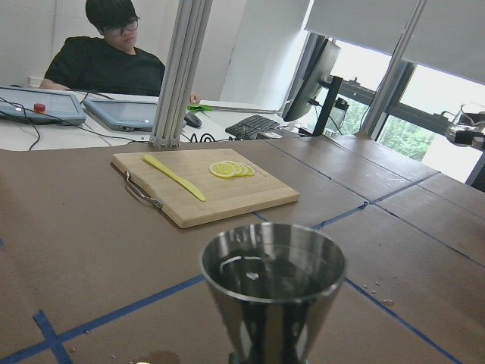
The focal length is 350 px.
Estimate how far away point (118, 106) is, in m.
1.23
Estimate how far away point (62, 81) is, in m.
1.52
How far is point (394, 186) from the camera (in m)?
1.12
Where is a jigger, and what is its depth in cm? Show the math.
Location: (270, 310)
Edges: (211, 293), (336, 293)
Apparent size = 336 - 211 = 125 px
Real size ≈ 6.8 cm
Depth = focal length · real size / apparent size = 350 · 6.8 / 125 = 19.0 cm
